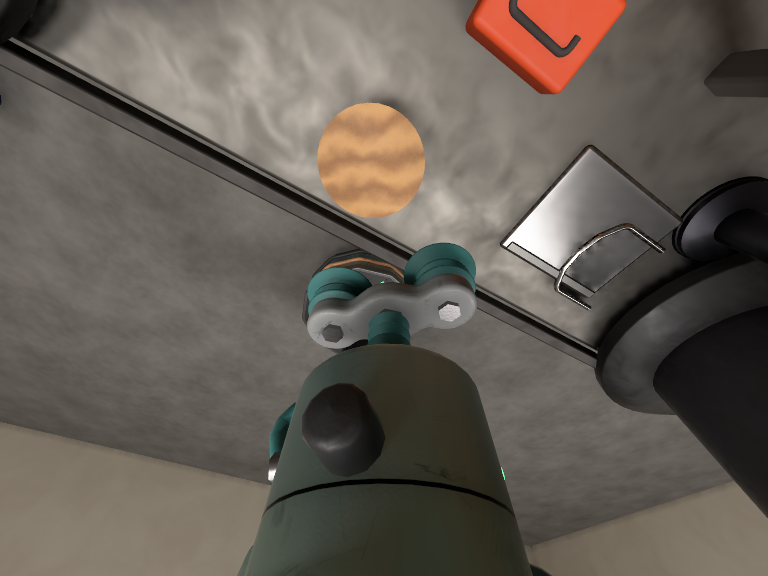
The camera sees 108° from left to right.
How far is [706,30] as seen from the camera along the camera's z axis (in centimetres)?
32.4

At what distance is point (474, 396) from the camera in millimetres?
67

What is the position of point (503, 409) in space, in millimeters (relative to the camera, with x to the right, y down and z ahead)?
(920, 935, 2167)

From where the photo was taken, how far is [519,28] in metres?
0.29

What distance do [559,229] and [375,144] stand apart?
325 millimetres

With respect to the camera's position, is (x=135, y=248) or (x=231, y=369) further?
(x=231, y=369)

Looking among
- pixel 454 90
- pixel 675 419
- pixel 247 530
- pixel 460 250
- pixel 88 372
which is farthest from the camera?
pixel 247 530

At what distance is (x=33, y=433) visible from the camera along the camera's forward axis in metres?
2.48

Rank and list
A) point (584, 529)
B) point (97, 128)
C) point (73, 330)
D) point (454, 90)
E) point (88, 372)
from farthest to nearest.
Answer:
point (584, 529) → point (88, 372) → point (73, 330) → point (97, 128) → point (454, 90)

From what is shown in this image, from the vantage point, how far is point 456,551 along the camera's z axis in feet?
0.13

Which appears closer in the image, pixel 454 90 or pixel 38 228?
pixel 454 90

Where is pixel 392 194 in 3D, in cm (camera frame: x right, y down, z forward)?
(1.1, -11.9, 35.9)

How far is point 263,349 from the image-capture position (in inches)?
72.44

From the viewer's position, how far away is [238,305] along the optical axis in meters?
1.63

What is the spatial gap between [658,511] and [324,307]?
4.97m

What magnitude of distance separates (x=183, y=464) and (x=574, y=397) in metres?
3.62

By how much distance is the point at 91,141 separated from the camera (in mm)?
1153

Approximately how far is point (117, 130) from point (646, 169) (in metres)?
1.68

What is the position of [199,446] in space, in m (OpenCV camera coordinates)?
(-1.707, 1.467, 2.605)

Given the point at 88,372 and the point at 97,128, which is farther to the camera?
the point at 88,372

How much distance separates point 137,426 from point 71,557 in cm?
92.6

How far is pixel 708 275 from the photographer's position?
45.6 centimetres

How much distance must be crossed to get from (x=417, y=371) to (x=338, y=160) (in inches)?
13.01
